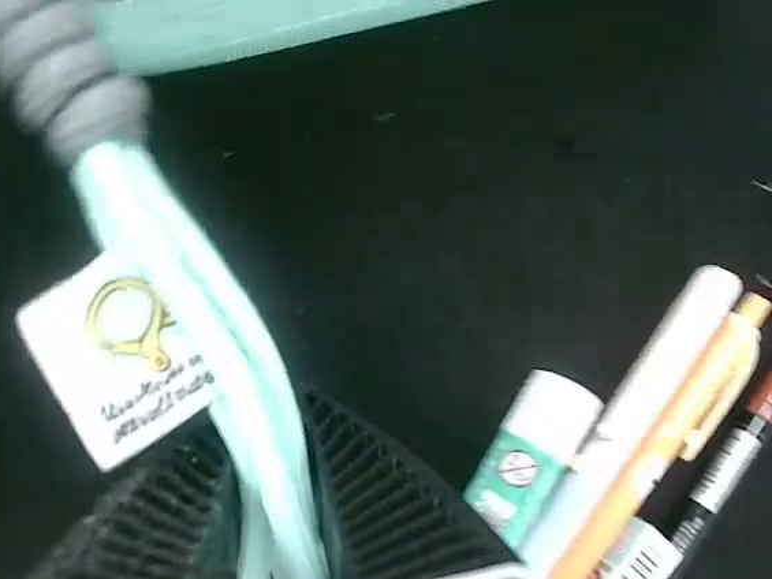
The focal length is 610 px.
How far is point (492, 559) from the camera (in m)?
0.089
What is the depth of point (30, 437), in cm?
17.2
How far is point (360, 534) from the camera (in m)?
0.093
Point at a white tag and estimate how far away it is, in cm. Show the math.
Position in the image: (123, 369)
Opposite edges: (63, 282), (164, 434)
Span in the image = √((164 − 63)² + (434 − 282)²) = 182 px
Actual span ≈ 3.2 cm
Depth = focal length × actual span ÷ span in the image = 610 × 3.2 ÷ 182 = 10.7 cm
